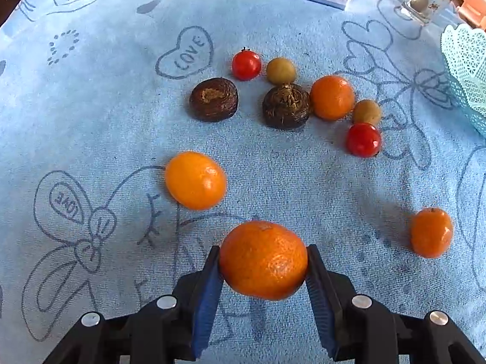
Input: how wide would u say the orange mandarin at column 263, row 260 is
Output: Looks like 1.4 inches.
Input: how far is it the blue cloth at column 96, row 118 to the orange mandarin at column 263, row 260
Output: My estimate is 8.1 inches.
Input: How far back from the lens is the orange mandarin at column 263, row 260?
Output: About 3.7 inches.
